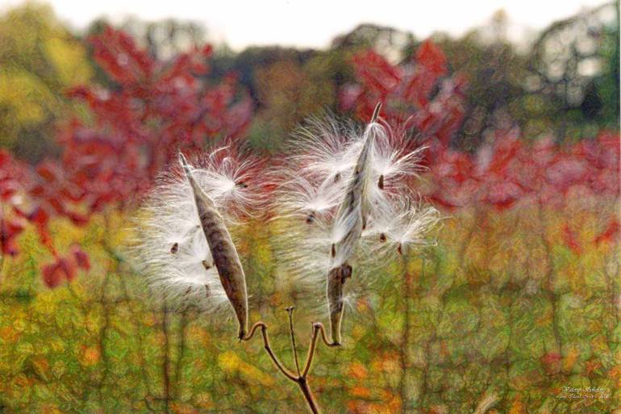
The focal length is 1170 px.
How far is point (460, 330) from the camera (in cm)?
55.4
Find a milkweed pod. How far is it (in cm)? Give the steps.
Location: (221, 251)
Opposite edges: (179, 152), (247, 330)
Size in pixels = √((247 - 179)² + (330 - 152)²) = 191 px
Real size ≈ 8.6 cm
Depth = focal length · real size / size in pixels = 1170 · 8.6 / 191 = 52.7 cm
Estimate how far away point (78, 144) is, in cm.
53.3
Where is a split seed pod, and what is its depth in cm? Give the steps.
Location: (351, 226)
Opposite edges: (333, 340), (378, 103)
Size in pixels = √((378 - 333)² + (340 - 103)²) = 241 px
Real size ≈ 10.9 cm
Depth = focal length · real size / size in pixels = 1170 · 10.9 / 241 = 52.9 cm
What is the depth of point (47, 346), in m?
0.54
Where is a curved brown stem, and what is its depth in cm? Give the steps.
Location: (268, 349)
Opposite edges: (252, 325), (292, 380)
Size in pixels = √((292 - 252)² + (380 - 325)²) = 68 px
Real size ≈ 3.1 cm
Depth = focal length · real size / size in pixels = 1170 · 3.1 / 68 = 53.3 cm
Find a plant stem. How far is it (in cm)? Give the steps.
Location: (293, 337)
Opposite edges: (289, 307), (298, 376)
Size in pixels = √((298 - 289)² + (376 - 307)²) = 70 px
Real size ≈ 3.2 cm
Depth = focal length · real size / size in pixels = 1170 · 3.2 / 70 = 53.5 cm
